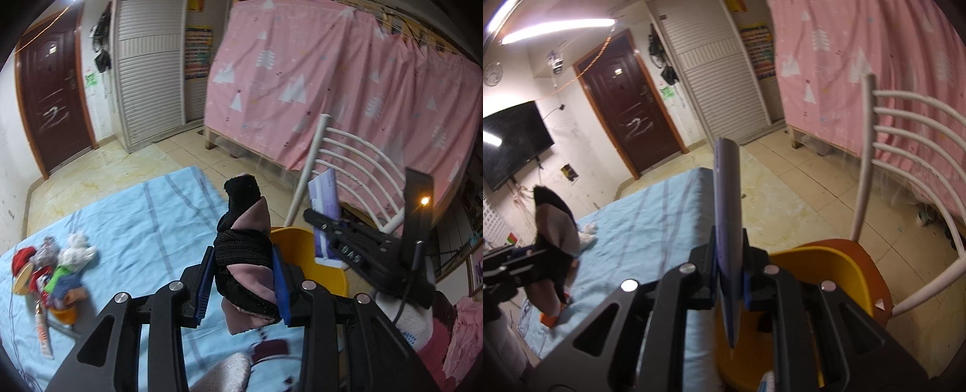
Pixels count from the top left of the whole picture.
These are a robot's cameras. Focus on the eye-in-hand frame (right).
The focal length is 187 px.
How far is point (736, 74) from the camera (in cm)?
170.1
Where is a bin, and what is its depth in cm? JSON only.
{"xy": [824, 265], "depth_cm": 25.5}
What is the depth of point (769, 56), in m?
1.705
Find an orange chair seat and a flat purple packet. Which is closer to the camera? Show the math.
Orange chair seat: at (876, 271), depth ~ 32.5 cm
Flat purple packet: at (728, 211), depth ~ 8.3 cm
Comparison: 8.3 < 32.5
Closer to the camera: flat purple packet
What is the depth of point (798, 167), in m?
1.465
